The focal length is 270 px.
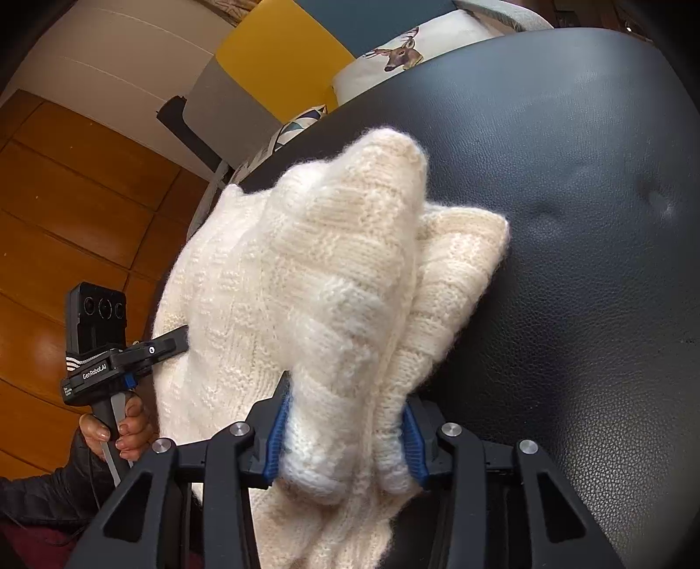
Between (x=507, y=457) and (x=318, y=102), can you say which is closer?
(x=507, y=457)

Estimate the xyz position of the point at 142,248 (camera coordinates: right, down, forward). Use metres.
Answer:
(-1.063, -0.286, 1.110)

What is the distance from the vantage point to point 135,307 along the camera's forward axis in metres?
1.052

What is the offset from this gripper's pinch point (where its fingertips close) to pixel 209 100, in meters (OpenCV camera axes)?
(-0.557, -0.873, 0.639)

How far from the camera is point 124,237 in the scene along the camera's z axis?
102.0 centimetres

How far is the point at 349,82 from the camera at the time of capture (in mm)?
629

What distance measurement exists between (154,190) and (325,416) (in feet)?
5.573

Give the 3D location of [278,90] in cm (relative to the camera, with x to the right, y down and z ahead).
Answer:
(-23.9, -76.8, 72.7)

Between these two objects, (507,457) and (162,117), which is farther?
(162,117)

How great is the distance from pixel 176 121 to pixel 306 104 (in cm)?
71.2

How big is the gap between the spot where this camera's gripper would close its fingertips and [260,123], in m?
1.151

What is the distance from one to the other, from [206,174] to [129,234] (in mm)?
634

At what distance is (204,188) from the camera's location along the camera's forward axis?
4.866 ft

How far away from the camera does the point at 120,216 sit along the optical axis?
3.283 ft

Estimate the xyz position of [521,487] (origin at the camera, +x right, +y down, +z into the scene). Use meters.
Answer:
(0.048, 0.050, 0.048)

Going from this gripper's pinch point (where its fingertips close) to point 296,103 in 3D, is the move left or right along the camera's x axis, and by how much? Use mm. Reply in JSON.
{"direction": "left", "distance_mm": 174}

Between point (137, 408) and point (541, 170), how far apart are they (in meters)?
0.396

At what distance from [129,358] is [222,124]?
1.153 m

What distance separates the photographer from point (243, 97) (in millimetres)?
775

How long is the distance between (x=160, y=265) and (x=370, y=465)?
1.505 meters

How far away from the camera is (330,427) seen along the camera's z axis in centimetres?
8.6

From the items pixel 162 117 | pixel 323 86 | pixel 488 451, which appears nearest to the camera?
pixel 488 451

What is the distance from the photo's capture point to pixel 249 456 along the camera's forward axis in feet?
0.221

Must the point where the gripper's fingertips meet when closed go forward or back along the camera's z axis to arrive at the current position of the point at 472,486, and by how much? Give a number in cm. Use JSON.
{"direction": "back", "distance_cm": 7.9}

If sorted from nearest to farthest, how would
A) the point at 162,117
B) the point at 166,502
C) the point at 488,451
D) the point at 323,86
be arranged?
the point at 166,502
the point at 488,451
the point at 323,86
the point at 162,117

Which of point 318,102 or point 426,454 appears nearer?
point 426,454

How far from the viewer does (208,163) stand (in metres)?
1.106
